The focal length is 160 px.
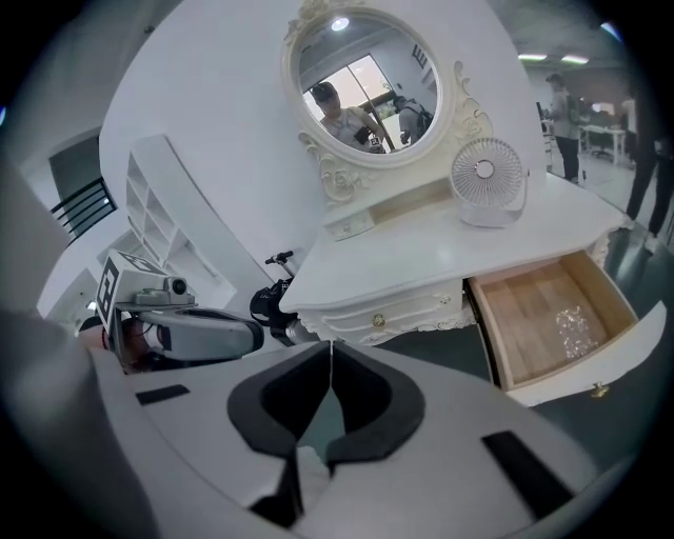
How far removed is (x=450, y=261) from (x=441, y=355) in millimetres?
734

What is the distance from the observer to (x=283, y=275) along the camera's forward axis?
1057mm

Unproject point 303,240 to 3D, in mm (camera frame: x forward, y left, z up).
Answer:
(836, 166, 140)

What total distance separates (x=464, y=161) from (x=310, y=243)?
72.8 centimetres

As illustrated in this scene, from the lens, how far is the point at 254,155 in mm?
602

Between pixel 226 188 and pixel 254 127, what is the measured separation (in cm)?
38.0

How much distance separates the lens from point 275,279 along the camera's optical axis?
1.125 metres

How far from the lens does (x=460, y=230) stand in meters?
0.313

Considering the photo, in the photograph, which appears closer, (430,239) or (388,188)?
(430,239)

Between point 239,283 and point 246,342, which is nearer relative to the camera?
point 246,342

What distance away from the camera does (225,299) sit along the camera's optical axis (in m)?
0.874

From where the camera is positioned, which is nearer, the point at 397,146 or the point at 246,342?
the point at 246,342

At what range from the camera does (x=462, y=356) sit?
2.078ft

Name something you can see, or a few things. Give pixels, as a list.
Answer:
- little knob (599, 391)

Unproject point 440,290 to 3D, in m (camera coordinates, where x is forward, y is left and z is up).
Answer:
(0.297, -0.222, -0.049)

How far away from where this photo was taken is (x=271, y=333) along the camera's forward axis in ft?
2.545

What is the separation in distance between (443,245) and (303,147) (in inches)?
23.03

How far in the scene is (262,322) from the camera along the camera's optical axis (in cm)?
79.1
